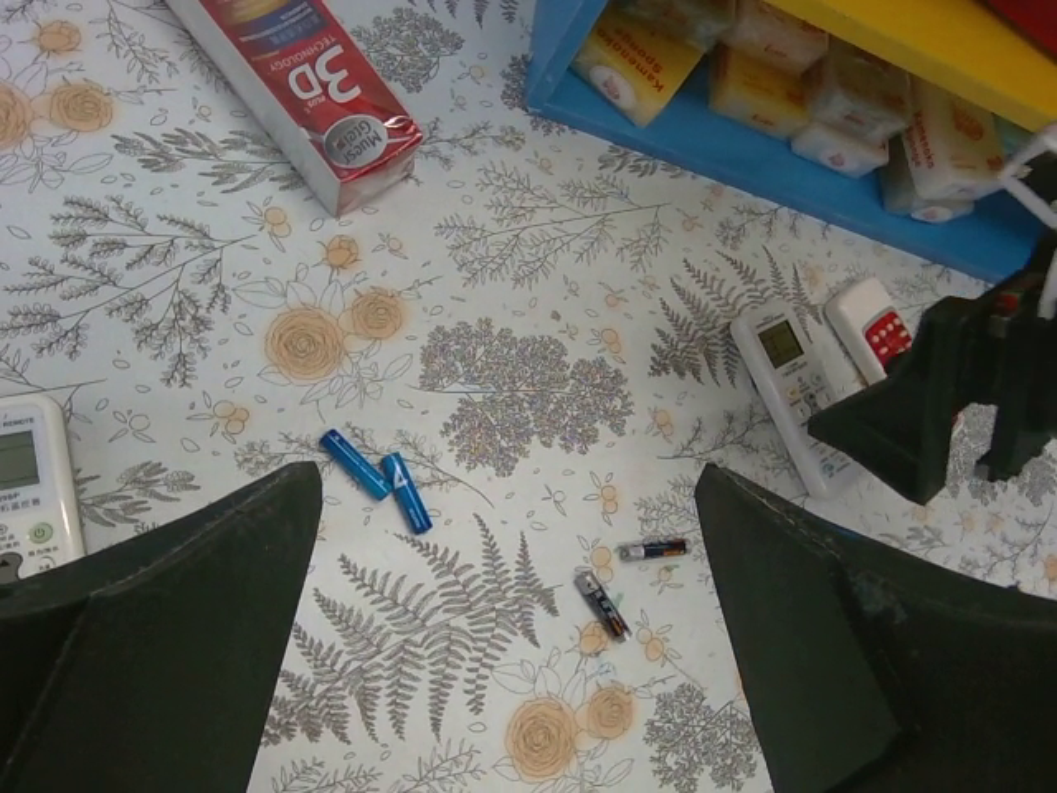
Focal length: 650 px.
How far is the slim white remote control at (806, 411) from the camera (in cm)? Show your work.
Physical size: about 12.7 cm
Endpoints: (756, 309), (843, 487)
Apparent size = sqrt((843 - 756)^2 + (487 - 309)^2) = 198 px
Distance = focal length * physical size / apparent size = 650 * 12.7 / 198 = 41.7 cm
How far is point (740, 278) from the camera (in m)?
0.45
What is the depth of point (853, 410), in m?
0.34
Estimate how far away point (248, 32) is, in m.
0.32
